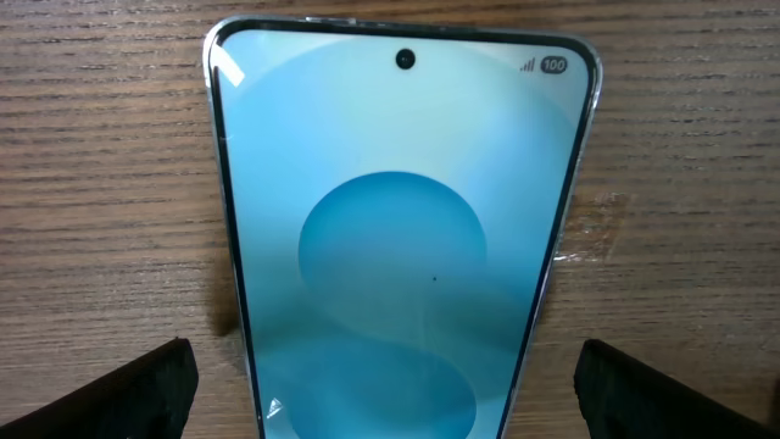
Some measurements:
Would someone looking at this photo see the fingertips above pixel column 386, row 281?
no
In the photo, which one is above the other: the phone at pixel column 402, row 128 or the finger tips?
the phone at pixel column 402, row 128
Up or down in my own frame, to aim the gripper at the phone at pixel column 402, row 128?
up
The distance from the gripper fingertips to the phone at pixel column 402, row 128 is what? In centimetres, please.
5.5
